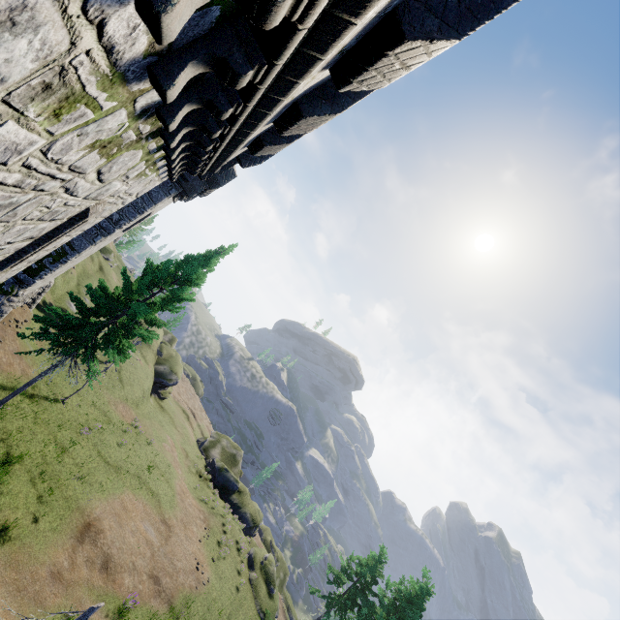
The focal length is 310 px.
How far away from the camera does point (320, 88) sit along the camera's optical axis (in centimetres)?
508

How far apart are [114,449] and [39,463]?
28.2 ft

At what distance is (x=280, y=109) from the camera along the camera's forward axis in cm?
490

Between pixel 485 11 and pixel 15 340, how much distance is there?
2816 cm

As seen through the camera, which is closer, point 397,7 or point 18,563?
point 397,7

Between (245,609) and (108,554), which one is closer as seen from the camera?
(108,554)

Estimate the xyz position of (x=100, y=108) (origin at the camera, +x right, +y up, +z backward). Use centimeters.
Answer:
(-162, 156, -239)

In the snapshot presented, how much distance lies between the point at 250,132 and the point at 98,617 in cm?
2153

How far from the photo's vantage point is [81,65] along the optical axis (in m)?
1.77

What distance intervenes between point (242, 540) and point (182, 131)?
39.5 metres

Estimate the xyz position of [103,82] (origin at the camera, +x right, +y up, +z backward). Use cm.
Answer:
(-139, 152, -208)

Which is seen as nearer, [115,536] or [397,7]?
[397,7]

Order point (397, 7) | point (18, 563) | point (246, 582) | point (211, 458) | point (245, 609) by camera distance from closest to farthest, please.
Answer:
point (397, 7), point (18, 563), point (245, 609), point (246, 582), point (211, 458)

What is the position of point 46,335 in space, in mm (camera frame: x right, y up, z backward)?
(-12925, -1262, -15234)

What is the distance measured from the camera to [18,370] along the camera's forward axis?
19.2 meters

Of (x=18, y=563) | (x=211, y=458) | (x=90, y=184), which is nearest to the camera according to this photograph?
(x=90, y=184)

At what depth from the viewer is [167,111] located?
3.15 metres

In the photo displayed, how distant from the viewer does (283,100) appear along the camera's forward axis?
354cm

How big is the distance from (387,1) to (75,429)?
1088 inches

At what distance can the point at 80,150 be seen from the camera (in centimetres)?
296

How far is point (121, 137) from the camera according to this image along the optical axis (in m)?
3.30

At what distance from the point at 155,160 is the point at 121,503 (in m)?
24.5

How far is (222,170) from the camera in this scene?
9.93m
